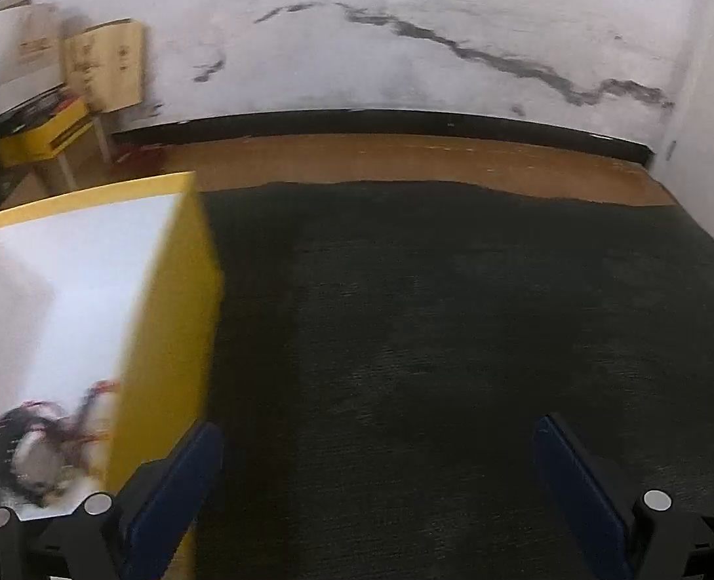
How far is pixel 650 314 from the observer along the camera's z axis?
0.317 meters

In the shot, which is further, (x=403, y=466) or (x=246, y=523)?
(x=403, y=466)

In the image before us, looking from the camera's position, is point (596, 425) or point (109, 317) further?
point (109, 317)

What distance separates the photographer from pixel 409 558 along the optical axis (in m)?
0.190

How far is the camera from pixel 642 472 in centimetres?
21.3

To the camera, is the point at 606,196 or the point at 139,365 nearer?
the point at 139,365

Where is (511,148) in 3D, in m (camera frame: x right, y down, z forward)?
(0.633, -0.592, 1.506)

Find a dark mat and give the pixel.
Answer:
[437, 374]

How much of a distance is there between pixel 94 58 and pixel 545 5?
5.469ft

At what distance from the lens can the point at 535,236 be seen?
1.274 feet

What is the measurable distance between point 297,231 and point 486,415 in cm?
24.1

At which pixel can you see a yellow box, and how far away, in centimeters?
(174,301), 22.2 centimeters

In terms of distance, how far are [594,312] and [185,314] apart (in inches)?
13.07

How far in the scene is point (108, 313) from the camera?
0.306 meters

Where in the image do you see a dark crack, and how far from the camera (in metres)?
(505, 63), 1.311 metres

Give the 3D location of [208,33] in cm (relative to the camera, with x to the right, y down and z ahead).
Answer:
(-55.3, -95.0, 119.2)

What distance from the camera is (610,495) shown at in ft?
0.219

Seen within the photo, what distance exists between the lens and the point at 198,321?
0.859 ft

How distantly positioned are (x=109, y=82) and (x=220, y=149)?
1.760 feet

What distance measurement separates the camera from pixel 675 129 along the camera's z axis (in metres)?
1.280
